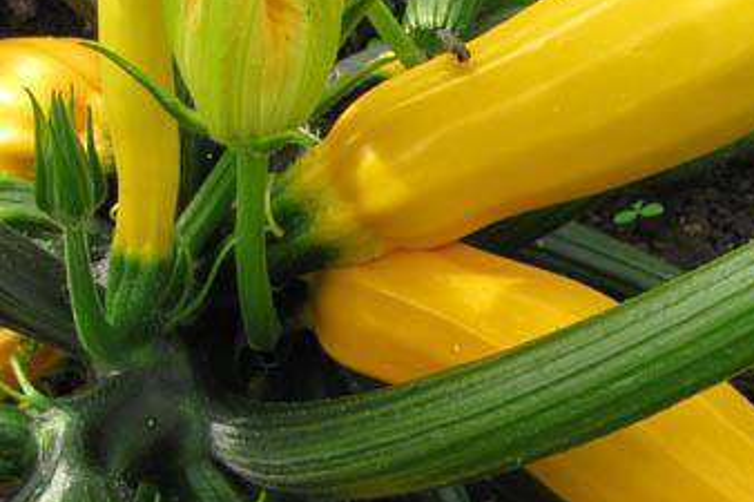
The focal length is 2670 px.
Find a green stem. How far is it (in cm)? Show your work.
Pixel: (255, 251)
Edge pixels: (248, 152), (259, 349)
Size in pixels = sqrt((259 - 248)^2 + (349 - 152)^2) = 197 px
True size: about 4.5 cm
Depth = focal length * true size / size in pixels = 2670 * 4.5 / 197 = 61.0 cm
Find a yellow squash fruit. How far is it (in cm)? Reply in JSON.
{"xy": [706, 23], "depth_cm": 60.5}
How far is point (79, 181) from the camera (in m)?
0.565
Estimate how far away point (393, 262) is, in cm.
64.1
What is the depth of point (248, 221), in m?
0.589
